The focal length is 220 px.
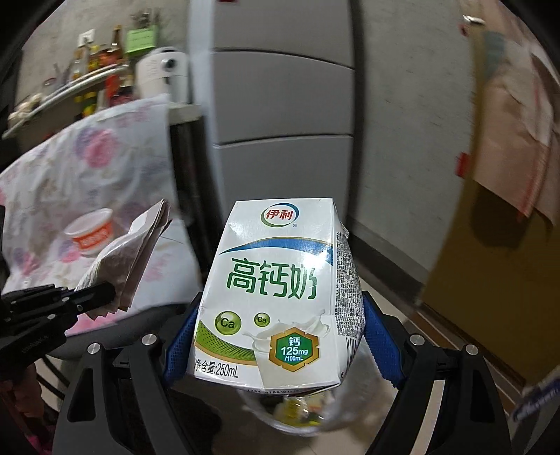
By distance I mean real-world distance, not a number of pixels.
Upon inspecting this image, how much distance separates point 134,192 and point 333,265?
1.843ft

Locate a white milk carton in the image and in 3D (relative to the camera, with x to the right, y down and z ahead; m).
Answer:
[280, 290], at (-0.001, 0.023, 0.096)

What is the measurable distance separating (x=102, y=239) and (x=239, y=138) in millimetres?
432

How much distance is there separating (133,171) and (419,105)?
34.40 inches

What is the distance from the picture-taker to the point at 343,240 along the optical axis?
0.113 meters

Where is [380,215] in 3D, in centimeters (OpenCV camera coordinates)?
(41.1, -9.8, 82.6)

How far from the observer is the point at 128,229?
0.484 metres

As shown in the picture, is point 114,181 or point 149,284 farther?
point 114,181

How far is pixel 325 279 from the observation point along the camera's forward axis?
3.83 inches

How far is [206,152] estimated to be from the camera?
24.66 inches

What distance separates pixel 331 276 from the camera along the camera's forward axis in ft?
0.323

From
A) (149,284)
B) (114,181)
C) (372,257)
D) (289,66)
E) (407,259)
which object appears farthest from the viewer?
(372,257)

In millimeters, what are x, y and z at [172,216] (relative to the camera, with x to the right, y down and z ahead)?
(-296, -59, 531)

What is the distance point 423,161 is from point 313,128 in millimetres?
386

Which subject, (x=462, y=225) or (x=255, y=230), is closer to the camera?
(x=255, y=230)

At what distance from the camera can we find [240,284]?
9.9cm

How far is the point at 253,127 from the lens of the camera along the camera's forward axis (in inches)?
20.23

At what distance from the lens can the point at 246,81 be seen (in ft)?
1.435
